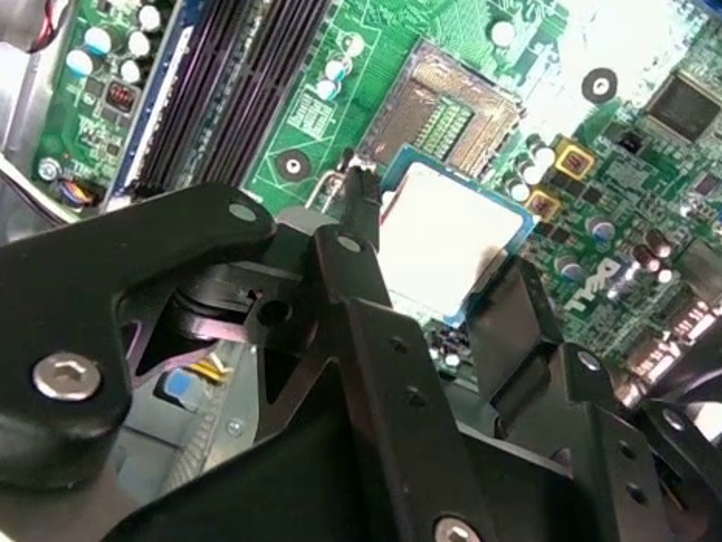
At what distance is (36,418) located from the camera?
0.06 meters

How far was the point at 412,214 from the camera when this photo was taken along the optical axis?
0.486 feet

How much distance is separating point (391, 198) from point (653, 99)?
11.0cm

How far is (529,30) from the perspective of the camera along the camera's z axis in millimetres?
191

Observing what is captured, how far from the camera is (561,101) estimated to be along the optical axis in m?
0.20

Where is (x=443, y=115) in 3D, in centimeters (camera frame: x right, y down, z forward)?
(2.8, -5.2, 20.4)

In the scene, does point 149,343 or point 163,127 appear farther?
point 163,127

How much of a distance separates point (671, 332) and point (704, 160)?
7.1cm

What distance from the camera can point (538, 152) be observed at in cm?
20.3

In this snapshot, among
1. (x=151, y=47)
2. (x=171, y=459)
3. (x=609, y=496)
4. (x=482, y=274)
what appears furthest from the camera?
(x=171, y=459)

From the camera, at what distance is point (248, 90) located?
0.658ft

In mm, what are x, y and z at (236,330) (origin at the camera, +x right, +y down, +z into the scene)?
(-22, 11, 110)

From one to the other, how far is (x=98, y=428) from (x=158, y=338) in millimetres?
40

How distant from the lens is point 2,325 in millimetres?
69

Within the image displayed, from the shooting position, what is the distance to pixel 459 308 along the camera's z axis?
160 mm

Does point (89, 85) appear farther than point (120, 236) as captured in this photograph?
Yes

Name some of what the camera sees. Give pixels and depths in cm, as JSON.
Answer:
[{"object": "motherboard", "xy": [515, 11], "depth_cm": 18.8}, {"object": "small flat square cpu", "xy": [445, 236], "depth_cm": 15.1}, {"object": "open socket", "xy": [460, 107], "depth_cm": 20.2}]
